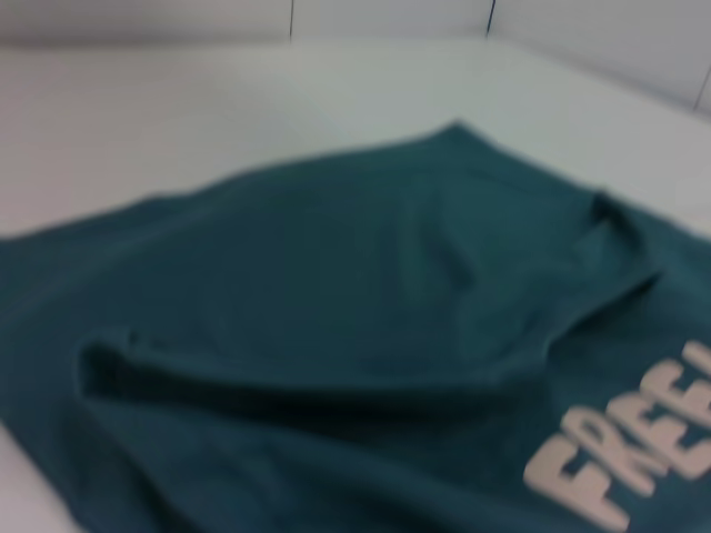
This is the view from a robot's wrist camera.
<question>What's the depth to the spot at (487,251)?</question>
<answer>48.7cm.</answer>
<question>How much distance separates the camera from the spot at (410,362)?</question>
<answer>36.4cm.</answer>
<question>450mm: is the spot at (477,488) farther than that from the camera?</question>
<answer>No.</answer>
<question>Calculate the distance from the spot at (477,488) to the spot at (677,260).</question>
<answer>30.1cm.</answer>
